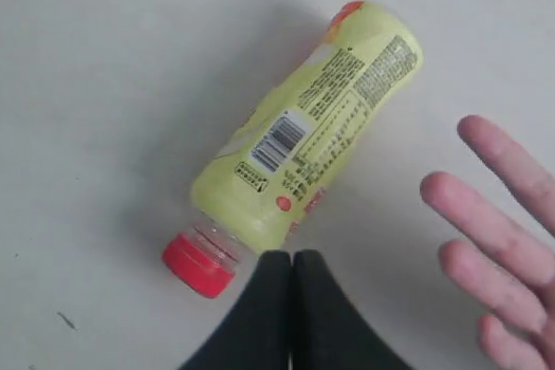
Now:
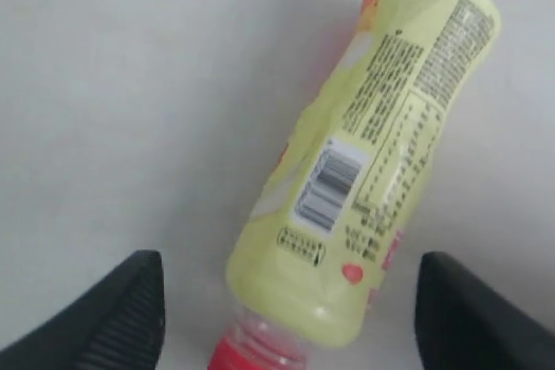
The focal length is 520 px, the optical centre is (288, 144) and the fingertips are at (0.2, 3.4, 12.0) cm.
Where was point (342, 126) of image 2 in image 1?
[297, 103]
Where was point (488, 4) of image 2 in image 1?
[415, 44]
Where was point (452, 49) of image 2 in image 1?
[384, 69]
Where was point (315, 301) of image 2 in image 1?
[254, 216]
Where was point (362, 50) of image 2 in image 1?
[322, 55]
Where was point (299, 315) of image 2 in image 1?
[241, 222]
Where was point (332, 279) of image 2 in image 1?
[268, 204]
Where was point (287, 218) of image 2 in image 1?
[245, 156]
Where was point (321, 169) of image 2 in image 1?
[276, 129]
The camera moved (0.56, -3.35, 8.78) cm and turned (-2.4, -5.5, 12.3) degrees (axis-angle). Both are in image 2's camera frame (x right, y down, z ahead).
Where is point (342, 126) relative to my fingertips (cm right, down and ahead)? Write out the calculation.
Match in image 1: (297, 103)
Lens distortion: small
Without the rotation = (297, 103) rotated by (2.4, 5.5, -12.3) degrees = (336, 75)
Disparity in y = 75 - 126 = -51 px
Pixels from centre = 75 - 144 = -69 px
Depth = (focal length * move down - pixels from centre * move ahead) / disparity = (520 * (-3.35) - (-69) * 8.78) / (-51) = (-1742 - (-605.82)) / (-51) = -1136.18 / (-51) = 22.3 cm
Right of the camera = (x - centre x) * depth / focal length = (342 - 288) * 22.3 / 520 = 2.3 cm
Down from the camera = (y - centre y) * depth / focal length = (126 - 144) * 22.3 / 520 = -0.8 cm
Offset = (right, down, depth) - fingertips = (2.3, -0.8, 22.3) - (0.2, 3.4, 12.0) = (2.1, -4.2, 10.3) cm
Between the fingers? no
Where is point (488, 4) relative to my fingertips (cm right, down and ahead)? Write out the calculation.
Match in image 1: (415, 44)
Lens distortion: small
Without the rotation = (415, 44) rotated by (2.4, 5.5, -12.3) degrees = (443, -13)
Disparity in x = 443 - 488 = -45 px
Pixels from centre = 443 - 288 = 155 px
Depth = (focal length * move right - pixels from centre * move ahead) / disparity = (520 * 0.56 - 155 * 8.78) / (-45) = (291.2 - 1360.9) / (-45) = -1069.7 / (-45) = 23.8 cm
Right of the camera = (x - centre x) * depth / focal length = (488 - 288) * 23.8 / 520 = 9.2 cm
Down from the camera = (y - centre y) * depth / focal length = (4 - 144) * 23.8 / 520 = -6.4 cm
Offset = (right, down, depth) - fingertips = (9.2, -6.4, 23.8) - (0.2, 3.4, 12.0) = (9.0, -9.8, 11.8) cm
Between the fingers? no
